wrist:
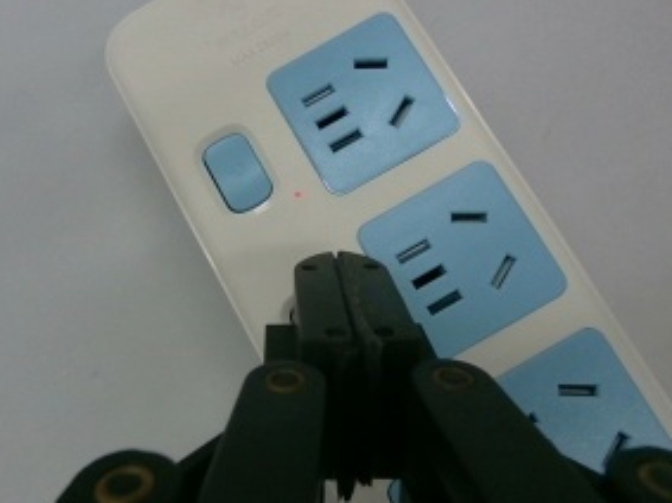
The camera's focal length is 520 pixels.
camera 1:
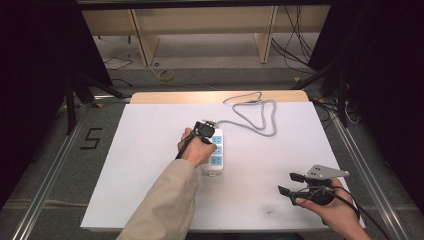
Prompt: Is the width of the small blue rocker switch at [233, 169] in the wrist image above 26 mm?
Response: no

